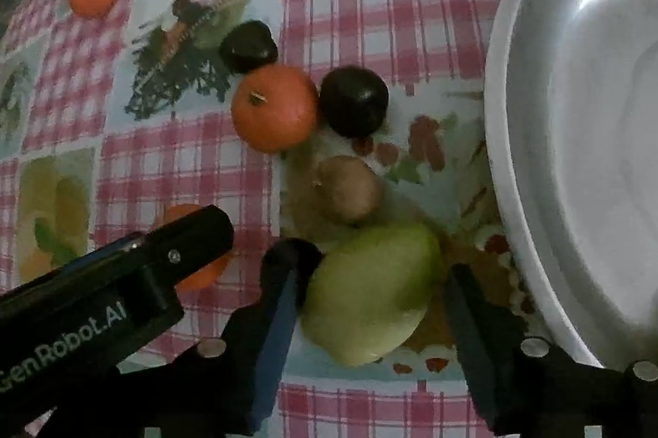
Question: Is the breadth of the green fruit at (368, 295) smaller than 2.7 inches? True or false?
Answer: true

Question: Not the length, the width: how wide is the small brown fruit at (350, 192), in inches? Tell me briefly.
Answer: Just about 0.8 inches.

Question: Distance of the small brown fruit at (350, 192) from the lens, in inches? Tell me briefly.
Answer: 5.2 inches or so.

